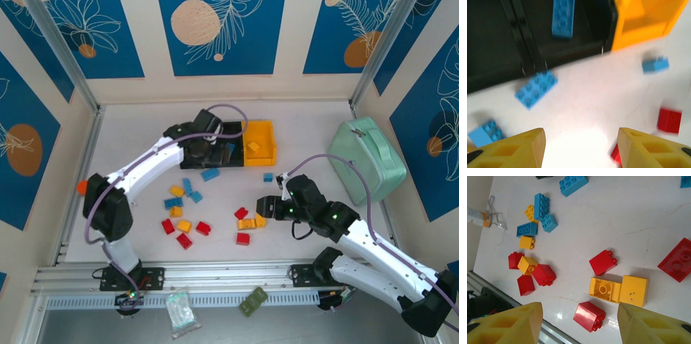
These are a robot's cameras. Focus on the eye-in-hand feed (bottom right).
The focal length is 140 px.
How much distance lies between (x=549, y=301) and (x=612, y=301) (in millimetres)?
162

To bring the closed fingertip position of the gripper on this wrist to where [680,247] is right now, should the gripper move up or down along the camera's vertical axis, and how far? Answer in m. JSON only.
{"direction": "up", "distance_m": 0.049}

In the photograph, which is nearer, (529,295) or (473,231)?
(529,295)

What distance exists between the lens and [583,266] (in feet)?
0.908

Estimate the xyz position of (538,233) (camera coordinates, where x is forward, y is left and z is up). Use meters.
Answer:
(0.370, 0.107, 0.072)

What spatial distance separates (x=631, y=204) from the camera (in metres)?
0.236

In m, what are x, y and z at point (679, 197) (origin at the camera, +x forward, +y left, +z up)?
(0.197, -0.146, 0.090)

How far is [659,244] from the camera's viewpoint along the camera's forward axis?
0.671ft

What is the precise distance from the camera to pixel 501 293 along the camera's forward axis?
44.0 cm

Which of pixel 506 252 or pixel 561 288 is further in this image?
pixel 506 252

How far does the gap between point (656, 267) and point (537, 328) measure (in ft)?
0.613

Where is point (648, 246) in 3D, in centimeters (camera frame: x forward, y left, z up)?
(21.3, -10.9, 2.2)

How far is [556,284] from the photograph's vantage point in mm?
312

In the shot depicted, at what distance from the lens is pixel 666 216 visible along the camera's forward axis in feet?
0.667

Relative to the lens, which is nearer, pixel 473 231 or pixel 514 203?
pixel 514 203

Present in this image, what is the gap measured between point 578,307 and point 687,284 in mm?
163

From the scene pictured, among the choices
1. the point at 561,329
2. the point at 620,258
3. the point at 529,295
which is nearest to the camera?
the point at 620,258

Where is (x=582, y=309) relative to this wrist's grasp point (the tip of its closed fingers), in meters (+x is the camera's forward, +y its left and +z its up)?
(0.136, -0.006, -0.050)

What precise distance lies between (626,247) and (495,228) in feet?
1.658

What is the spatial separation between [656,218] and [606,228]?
83mm

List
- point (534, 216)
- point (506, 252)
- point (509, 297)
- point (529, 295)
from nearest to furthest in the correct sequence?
point (534, 216), point (529, 295), point (509, 297), point (506, 252)

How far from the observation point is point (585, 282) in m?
0.269

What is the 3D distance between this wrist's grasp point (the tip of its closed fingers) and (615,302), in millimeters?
134

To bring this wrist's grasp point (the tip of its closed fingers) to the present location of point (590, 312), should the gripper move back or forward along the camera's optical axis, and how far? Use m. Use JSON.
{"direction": "forward", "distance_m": 0.128}

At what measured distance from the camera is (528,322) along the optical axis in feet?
0.234

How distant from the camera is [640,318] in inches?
2.72

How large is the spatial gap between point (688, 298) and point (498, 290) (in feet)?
1.636
